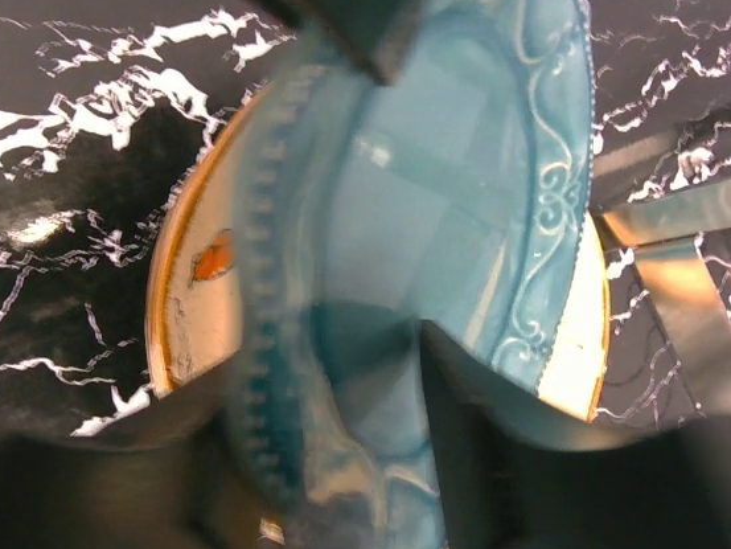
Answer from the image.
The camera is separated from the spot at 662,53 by 36 cm.
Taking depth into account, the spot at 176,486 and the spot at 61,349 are 14 cm apart.
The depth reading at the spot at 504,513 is 7 cm.
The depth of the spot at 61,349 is 18 cm.
